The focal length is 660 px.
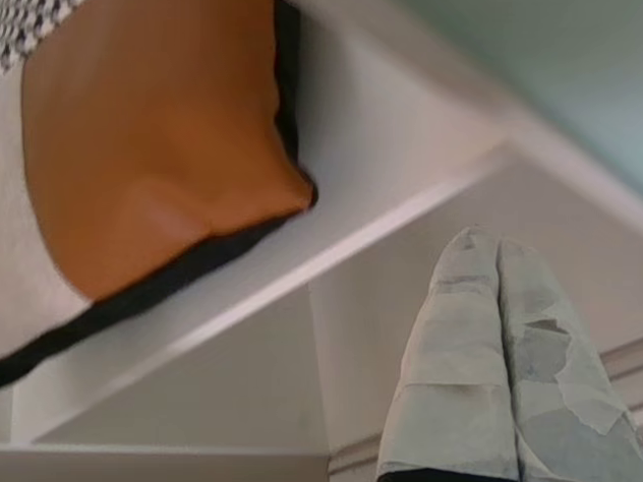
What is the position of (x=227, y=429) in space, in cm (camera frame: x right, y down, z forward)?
(-12.3, 25.5, 89.5)

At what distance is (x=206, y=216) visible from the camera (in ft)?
1.25

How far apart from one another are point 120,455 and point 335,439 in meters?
0.33

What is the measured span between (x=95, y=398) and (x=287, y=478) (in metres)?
0.42

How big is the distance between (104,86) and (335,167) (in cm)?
14.4

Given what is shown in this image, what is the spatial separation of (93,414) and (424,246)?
0.49 meters

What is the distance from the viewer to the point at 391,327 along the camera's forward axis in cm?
98.2

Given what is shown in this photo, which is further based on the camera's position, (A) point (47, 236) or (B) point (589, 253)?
(B) point (589, 253)

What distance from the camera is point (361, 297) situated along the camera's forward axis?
1040mm

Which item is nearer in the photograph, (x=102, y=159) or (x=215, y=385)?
(x=102, y=159)

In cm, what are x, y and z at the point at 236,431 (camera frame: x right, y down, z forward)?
(-11.2, 26.0, 90.4)

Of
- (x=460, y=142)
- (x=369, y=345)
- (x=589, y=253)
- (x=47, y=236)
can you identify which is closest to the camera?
(x=460, y=142)

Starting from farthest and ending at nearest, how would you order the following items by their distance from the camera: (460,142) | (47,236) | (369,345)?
(369,345) → (47,236) → (460,142)

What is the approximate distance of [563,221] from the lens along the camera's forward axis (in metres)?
0.81

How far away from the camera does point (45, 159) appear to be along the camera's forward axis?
1.493 feet

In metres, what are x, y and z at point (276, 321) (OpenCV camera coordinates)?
(-0.065, 0.126, 1.029)

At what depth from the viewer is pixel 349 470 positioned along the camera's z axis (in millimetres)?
970

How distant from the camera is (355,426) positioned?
98.4 centimetres

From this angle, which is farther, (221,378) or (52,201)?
(221,378)

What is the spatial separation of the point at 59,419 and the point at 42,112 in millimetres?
315

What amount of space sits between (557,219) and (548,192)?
38 millimetres

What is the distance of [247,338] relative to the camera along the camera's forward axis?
0.98 m

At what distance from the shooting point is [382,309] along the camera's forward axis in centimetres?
100.6
